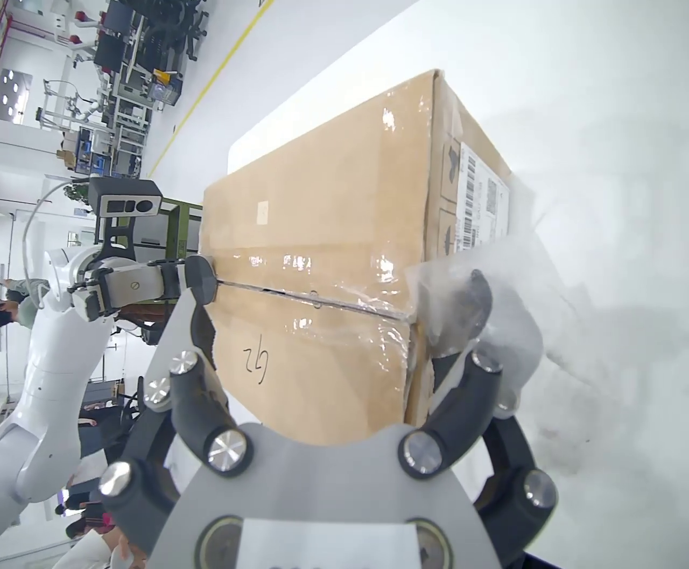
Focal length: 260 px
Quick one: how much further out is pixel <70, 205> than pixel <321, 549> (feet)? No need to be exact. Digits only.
16
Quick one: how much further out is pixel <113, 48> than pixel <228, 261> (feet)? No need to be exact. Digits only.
10
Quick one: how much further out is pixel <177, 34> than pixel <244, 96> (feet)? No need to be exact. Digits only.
4
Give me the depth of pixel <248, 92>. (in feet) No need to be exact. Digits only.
7
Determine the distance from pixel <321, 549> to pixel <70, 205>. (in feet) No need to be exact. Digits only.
24
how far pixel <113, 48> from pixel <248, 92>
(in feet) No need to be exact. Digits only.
11
